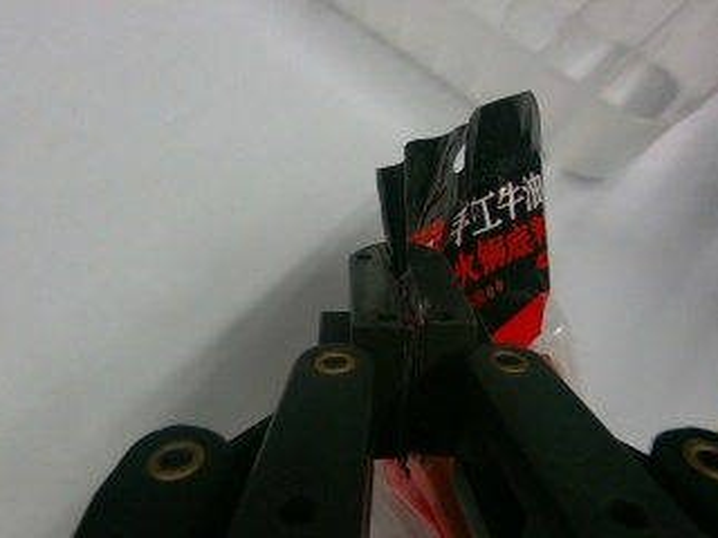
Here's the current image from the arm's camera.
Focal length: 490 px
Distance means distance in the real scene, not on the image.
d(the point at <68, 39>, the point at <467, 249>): 10 in
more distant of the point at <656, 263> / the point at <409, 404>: the point at <656, 263>
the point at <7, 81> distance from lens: 9 in
